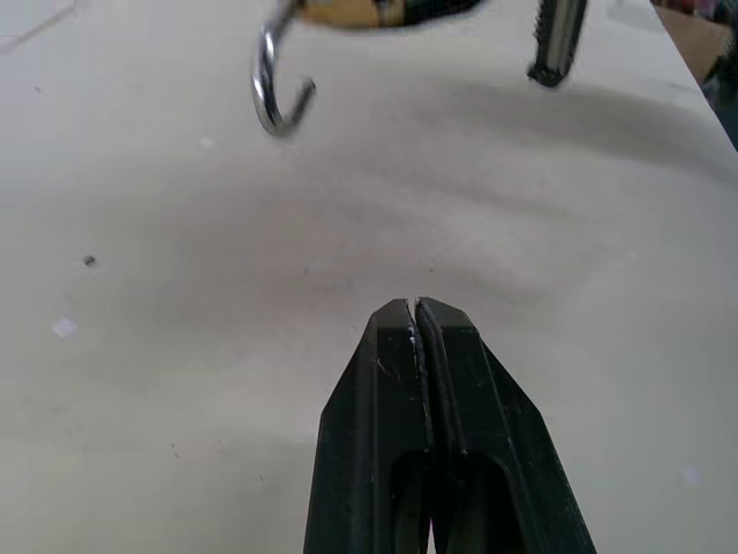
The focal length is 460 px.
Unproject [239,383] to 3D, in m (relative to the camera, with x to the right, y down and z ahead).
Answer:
(-0.034, 0.027, 0.119)

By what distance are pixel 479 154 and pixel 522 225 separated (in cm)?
4.7

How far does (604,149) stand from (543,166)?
4.3 cm

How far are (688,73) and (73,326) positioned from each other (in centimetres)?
39.8

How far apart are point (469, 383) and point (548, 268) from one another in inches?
4.55

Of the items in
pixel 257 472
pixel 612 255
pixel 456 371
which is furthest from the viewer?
pixel 612 255

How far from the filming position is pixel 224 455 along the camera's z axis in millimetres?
107

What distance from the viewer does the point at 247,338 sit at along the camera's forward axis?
0.128 meters

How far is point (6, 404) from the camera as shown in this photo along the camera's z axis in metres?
0.104

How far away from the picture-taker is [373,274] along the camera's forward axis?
0.500 ft

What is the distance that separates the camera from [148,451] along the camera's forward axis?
104 mm

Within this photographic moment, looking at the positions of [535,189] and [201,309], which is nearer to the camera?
[201,309]

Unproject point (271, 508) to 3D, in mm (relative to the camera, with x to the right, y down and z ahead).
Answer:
(-22, 51, 101)

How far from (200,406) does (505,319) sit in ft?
0.313

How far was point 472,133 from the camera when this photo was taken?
8.65 inches

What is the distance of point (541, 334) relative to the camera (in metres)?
0.147

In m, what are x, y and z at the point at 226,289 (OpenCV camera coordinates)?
(-0.043, 0.003, 0.138)

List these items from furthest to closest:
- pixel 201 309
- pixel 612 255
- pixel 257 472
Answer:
1. pixel 612 255
2. pixel 201 309
3. pixel 257 472

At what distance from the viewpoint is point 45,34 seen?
0.197m

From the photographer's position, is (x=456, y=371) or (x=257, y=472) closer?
(x=456, y=371)

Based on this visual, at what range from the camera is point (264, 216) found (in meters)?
0.160

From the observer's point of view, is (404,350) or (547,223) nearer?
(404,350)

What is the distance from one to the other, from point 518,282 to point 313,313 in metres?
0.074
